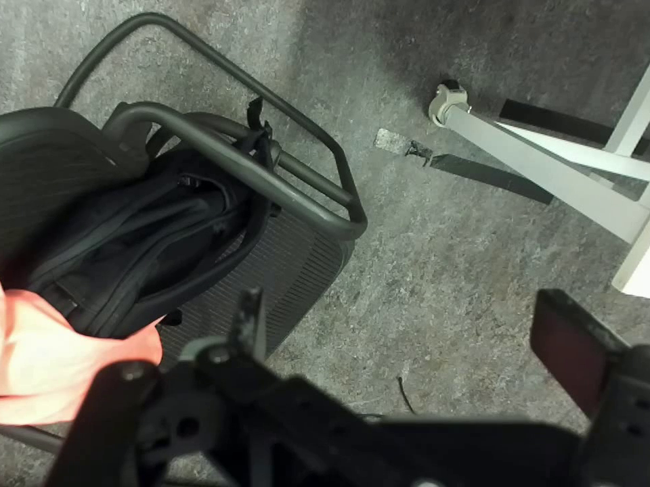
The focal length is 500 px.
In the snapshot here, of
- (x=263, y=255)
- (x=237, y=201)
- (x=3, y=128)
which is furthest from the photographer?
(x=263, y=255)

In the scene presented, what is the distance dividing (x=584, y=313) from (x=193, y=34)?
3.887 ft

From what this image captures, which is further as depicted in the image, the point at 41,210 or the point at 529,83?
the point at 529,83

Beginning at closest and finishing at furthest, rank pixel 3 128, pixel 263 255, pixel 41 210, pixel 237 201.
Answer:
pixel 3 128 < pixel 41 210 < pixel 237 201 < pixel 263 255

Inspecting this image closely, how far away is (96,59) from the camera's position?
113.7 centimetres

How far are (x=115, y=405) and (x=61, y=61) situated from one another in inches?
50.14

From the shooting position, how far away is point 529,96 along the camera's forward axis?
4.396ft

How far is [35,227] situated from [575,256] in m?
1.536

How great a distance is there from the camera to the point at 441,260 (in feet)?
5.006

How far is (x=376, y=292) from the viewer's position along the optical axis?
5.075 feet

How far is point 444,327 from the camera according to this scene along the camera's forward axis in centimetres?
164.0

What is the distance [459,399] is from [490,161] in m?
0.869

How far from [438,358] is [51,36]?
4.758 feet

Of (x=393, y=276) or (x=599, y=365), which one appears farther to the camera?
(x=393, y=276)

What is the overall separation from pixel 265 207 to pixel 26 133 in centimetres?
37.9

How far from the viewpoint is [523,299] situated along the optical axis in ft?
5.347

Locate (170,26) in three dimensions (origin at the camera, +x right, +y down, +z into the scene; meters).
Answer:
(-0.354, -0.499, 1.125)

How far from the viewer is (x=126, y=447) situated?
8.5cm

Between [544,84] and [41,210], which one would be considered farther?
[544,84]

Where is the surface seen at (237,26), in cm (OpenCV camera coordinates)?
(-20.6, -51.1, 115.7)

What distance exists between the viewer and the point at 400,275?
1.531 m

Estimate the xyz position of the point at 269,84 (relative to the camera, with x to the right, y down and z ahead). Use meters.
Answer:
(-0.138, -0.394, 1.227)

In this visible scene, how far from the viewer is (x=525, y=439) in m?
0.093
